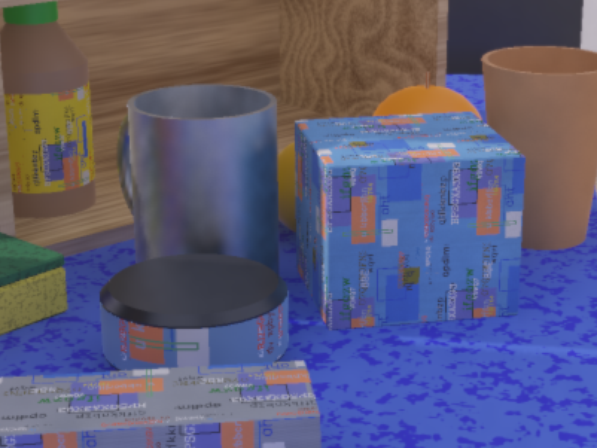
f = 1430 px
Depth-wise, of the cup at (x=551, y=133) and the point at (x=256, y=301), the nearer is the point at (x=256, y=301).
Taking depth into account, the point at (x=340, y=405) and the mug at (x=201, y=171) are 143 millimeters apart.
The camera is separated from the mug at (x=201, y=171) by 687 millimeters.
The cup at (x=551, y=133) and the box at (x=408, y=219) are 129 millimeters apart.
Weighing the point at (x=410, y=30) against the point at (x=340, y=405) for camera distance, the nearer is the point at (x=340, y=405).
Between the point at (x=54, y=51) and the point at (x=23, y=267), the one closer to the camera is the point at (x=23, y=267).
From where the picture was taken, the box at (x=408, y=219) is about 677 millimeters away.
